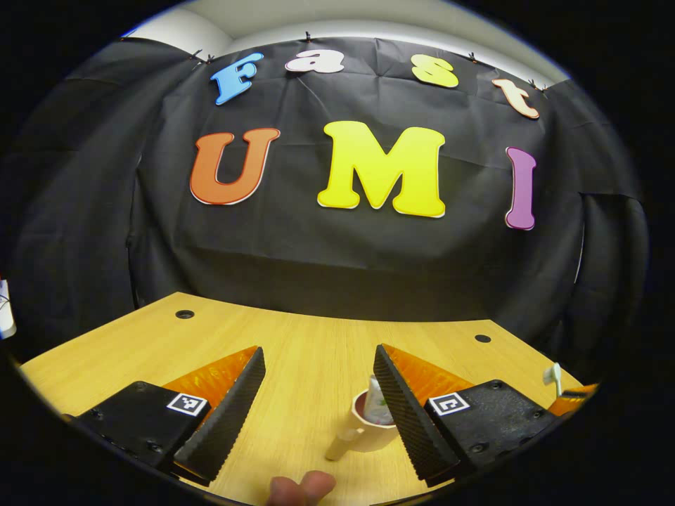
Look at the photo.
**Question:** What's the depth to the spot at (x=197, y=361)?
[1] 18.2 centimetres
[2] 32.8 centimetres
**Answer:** 2

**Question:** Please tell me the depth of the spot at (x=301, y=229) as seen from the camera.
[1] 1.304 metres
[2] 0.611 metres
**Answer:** 2

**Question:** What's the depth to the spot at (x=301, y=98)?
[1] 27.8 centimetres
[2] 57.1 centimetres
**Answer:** 2

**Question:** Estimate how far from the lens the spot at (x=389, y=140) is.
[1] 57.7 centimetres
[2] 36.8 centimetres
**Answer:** 1

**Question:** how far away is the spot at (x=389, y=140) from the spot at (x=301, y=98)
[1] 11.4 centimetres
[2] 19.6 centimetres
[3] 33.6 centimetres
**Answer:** 3

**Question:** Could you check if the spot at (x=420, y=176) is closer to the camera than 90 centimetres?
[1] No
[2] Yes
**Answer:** 2

